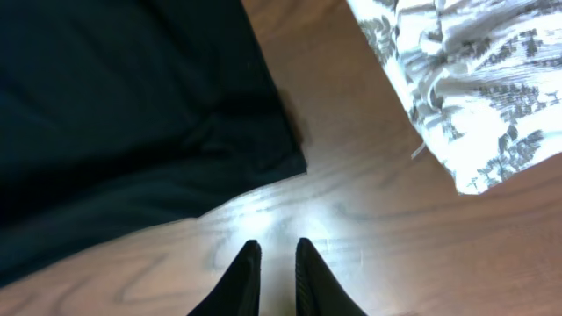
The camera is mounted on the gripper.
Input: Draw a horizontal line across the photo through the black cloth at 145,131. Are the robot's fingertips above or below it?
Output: Below
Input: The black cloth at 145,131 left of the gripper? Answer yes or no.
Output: Yes
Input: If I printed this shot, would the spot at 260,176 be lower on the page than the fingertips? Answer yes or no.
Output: No
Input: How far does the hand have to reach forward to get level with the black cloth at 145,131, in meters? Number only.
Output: 0.20
